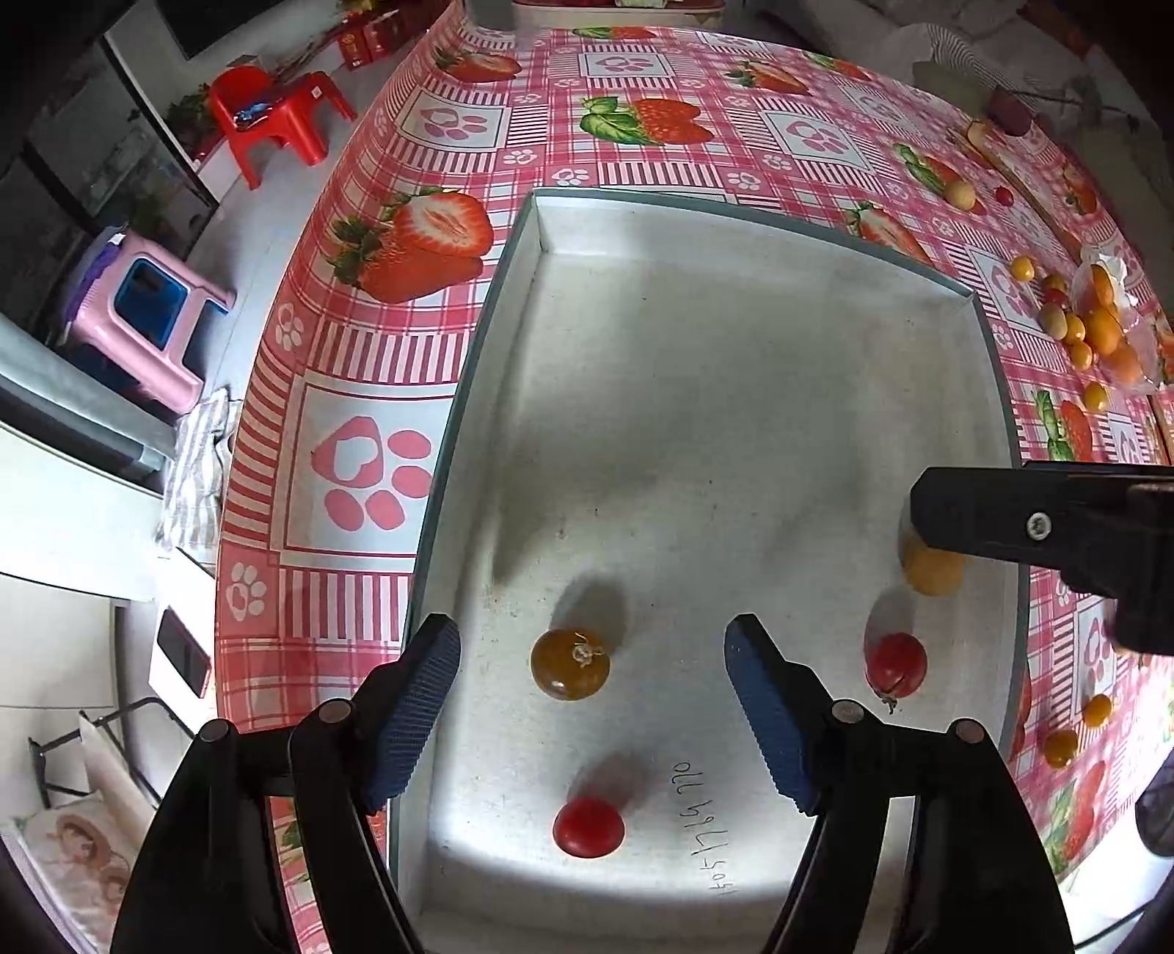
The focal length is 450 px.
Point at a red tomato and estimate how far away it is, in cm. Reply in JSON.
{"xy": [589, 828], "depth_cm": 11.0}
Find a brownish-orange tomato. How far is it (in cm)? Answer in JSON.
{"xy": [571, 664], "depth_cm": 12.0}
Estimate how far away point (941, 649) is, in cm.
13.4
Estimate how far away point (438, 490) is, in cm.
12.4
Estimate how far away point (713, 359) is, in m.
0.166
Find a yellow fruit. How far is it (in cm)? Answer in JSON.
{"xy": [932, 569], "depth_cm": 13.0}
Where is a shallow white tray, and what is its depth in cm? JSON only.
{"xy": [734, 367], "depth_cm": 16.5}
